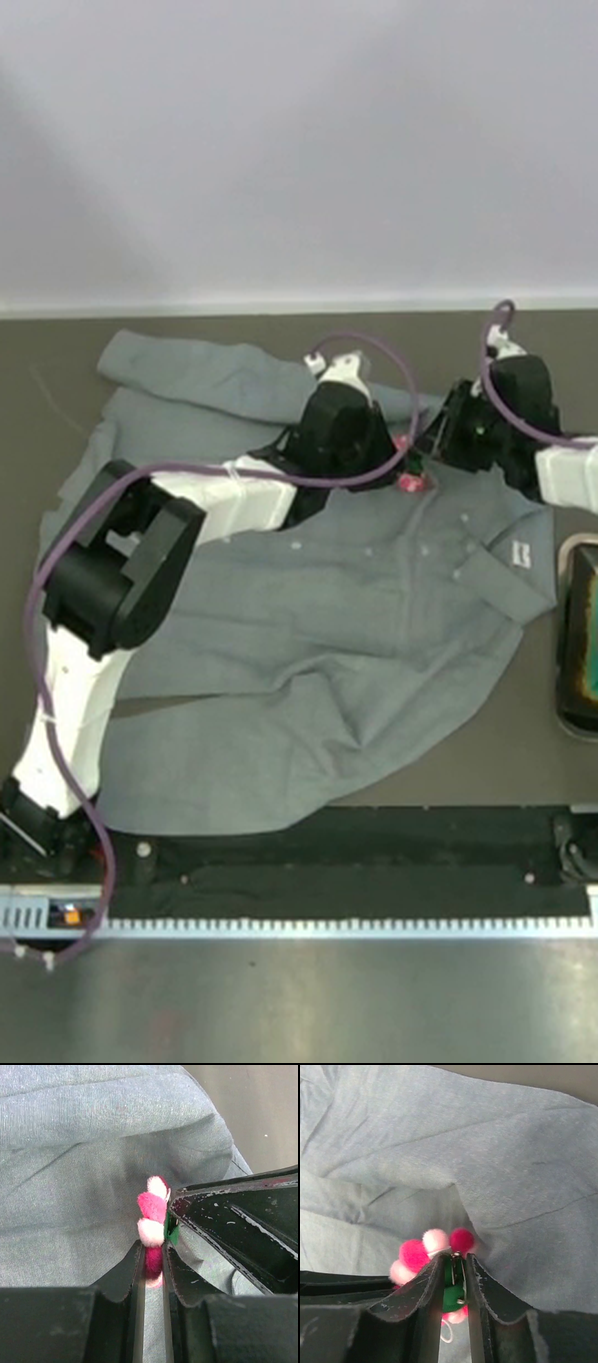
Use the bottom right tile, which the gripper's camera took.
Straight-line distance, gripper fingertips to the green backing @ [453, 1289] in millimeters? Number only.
18

